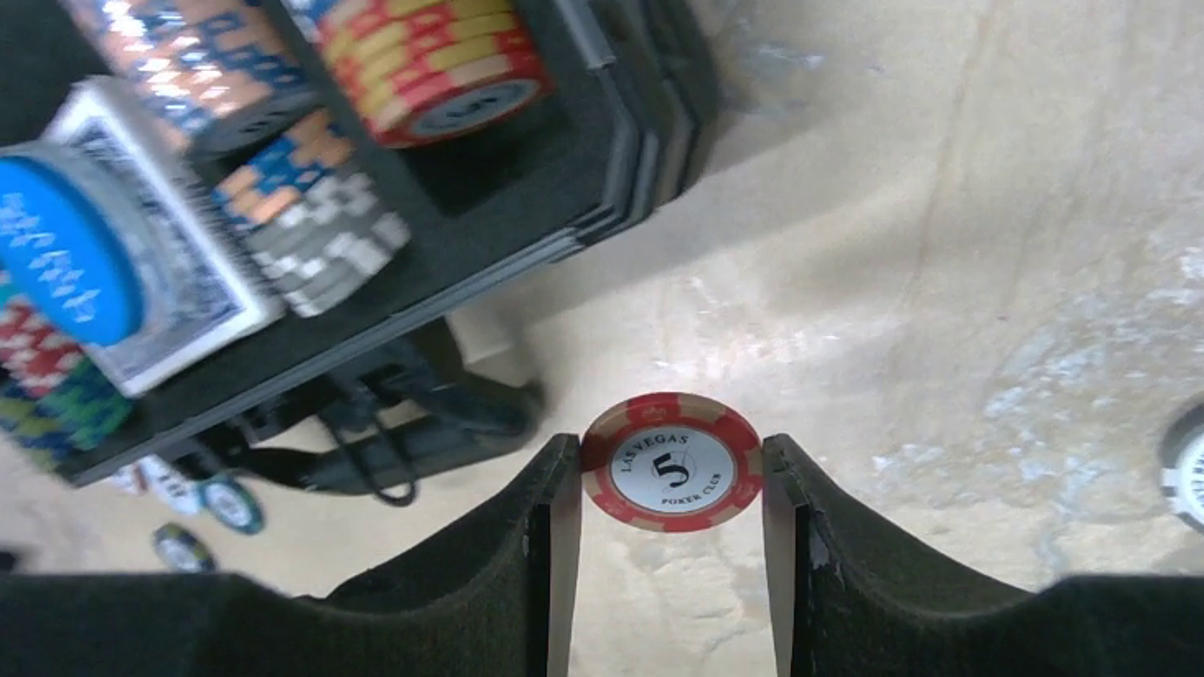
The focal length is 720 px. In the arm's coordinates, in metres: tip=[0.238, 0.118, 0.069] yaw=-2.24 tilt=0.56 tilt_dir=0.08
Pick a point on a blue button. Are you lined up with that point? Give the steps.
Blue button: pixel (50, 238)
Spot straight below the gripper: (674, 447)
Offset right in the picture ≈ -0.159 m
Offset up in the picture ≈ 0.031 m
Picture right, in the arm's axes = (cos(yaw), sin(yaw)) = (cos(-2.24), sin(-2.24)) = (-0.620, -0.784)
Picture up, in the arm's axes = (-sin(yaw), cos(yaw)) = (0.784, -0.620)
Move = offset right * picture right + offset up * picture up = -0.159 * (-0.620, -0.784) + 0.031 * (0.784, -0.620) = (0.123, 0.105) m
New position = tip + move = (0.238, 0.118) + (0.123, 0.105) = (0.361, 0.223) m
Length of the move = sqrt(0.123^2 + 0.105^2) = 0.162 m
Lined up (within 0.02 m)? 0.162 >= 0.02, so no
